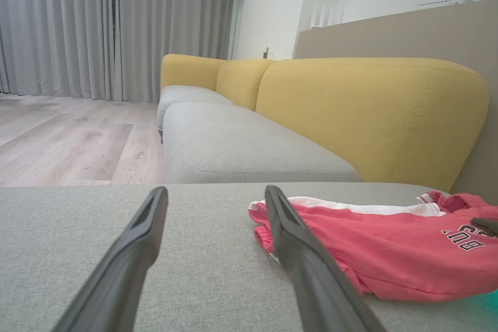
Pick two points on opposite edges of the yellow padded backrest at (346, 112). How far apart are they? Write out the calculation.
Actual size ≈ 108.3 cm
Opposite edges: (257, 102), (480, 129)
Apparent size = √((480 − 257)² + (129 − 102)²) = 225 px
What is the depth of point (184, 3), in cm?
309.6
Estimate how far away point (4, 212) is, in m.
0.302
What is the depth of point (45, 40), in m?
2.939
